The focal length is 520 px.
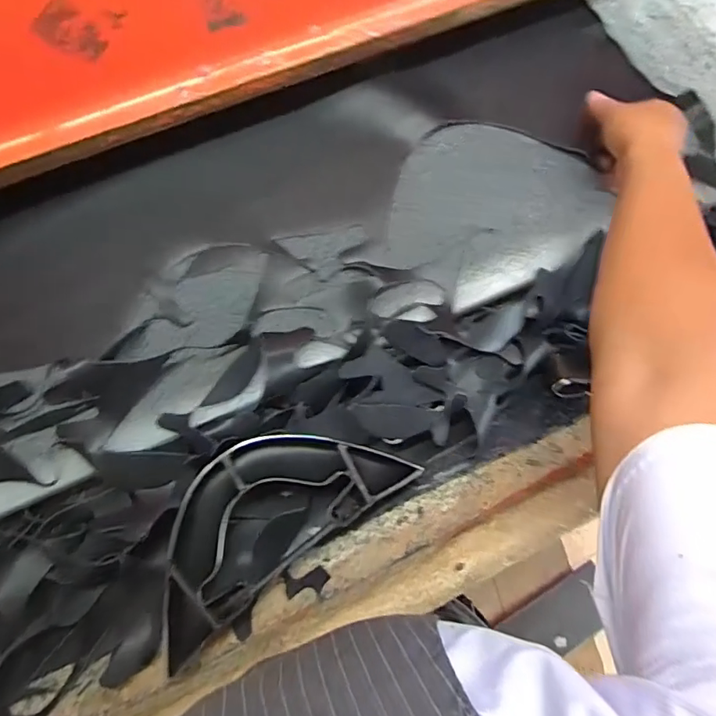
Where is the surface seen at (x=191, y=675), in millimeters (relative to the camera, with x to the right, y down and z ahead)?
(-142, 271, 441)

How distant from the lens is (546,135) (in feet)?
1.842

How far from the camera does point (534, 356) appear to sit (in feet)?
1.621

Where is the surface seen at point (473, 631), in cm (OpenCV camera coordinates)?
(6.9, 16.4, 30.9)

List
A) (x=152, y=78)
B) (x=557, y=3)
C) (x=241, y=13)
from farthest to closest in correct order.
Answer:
1. (x=557, y=3)
2. (x=152, y=78)
3. (x=241, y=13)

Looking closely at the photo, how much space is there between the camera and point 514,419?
517 mm

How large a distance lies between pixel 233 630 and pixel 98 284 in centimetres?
36.7

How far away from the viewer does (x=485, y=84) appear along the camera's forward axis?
571 millimetres

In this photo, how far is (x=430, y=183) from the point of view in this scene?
530 mm

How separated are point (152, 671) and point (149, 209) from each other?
43.7 centimetres

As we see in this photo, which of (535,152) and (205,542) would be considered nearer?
(205,542)

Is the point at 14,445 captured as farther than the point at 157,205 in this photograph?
No

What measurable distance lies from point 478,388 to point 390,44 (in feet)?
1.114

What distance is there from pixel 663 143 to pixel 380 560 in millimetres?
423

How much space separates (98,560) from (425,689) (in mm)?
321

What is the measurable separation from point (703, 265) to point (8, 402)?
0.565m

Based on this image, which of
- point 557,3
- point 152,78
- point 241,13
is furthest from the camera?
point 557,3

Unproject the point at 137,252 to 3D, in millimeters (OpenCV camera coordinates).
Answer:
(-234, -112, 550)

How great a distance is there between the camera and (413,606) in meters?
0.433

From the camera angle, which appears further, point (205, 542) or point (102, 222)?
point (102, 222)

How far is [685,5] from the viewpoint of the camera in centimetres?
59.5

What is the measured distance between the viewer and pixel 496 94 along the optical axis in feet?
1.870

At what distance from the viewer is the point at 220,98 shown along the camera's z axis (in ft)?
1.550
